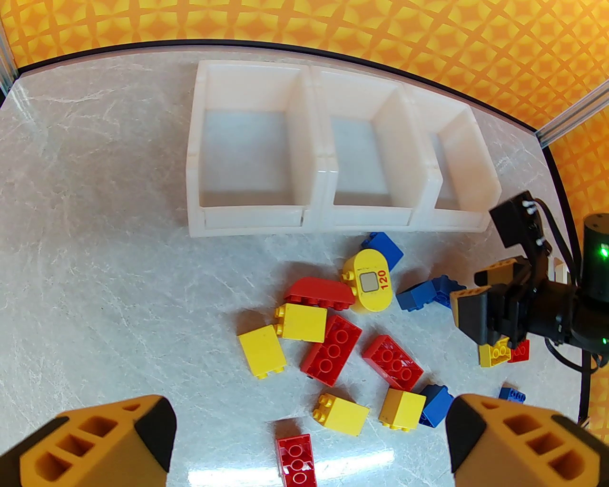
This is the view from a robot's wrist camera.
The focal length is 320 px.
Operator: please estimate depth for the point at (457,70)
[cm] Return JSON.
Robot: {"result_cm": 46}
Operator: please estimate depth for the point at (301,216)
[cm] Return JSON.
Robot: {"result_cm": 30}
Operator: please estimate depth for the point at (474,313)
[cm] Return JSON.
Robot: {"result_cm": 28}
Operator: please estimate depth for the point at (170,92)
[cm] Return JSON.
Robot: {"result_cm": 34}
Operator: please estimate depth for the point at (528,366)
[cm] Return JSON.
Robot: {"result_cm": 38}
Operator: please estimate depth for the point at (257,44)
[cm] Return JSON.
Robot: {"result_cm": 41}
